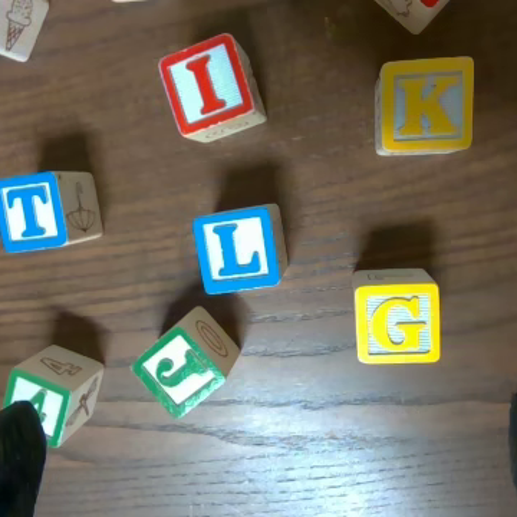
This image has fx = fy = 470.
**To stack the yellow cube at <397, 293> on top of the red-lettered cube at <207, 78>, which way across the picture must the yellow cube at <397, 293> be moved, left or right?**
left

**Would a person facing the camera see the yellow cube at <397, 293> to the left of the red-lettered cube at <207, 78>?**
yes

